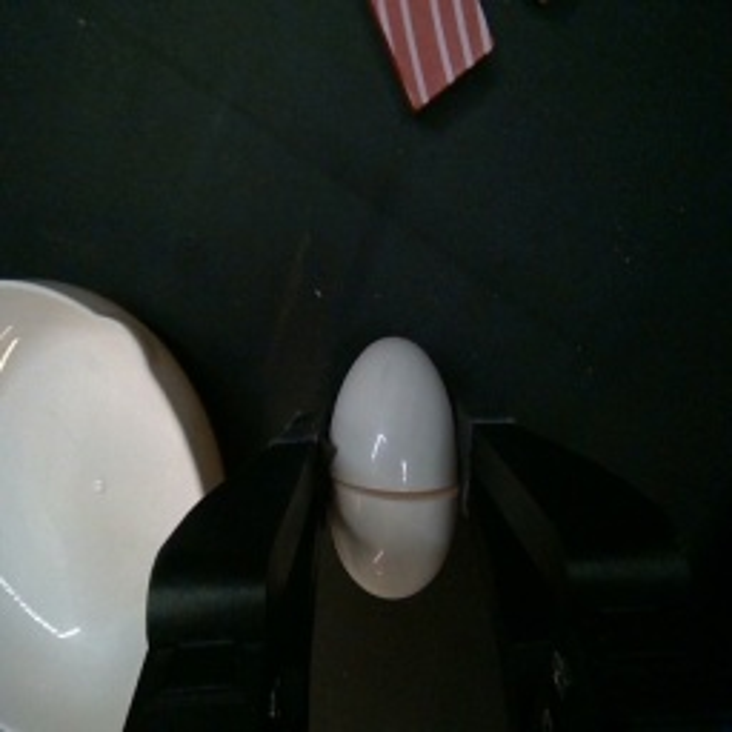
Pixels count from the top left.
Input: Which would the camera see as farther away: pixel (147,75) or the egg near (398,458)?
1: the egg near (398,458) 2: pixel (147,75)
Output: 2
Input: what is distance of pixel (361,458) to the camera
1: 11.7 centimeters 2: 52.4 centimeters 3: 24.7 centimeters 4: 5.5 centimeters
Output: 1
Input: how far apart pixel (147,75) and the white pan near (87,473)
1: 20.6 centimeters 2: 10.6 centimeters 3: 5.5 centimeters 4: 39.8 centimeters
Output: 2
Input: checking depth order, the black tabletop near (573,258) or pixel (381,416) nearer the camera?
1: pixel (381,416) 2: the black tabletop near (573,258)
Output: 1
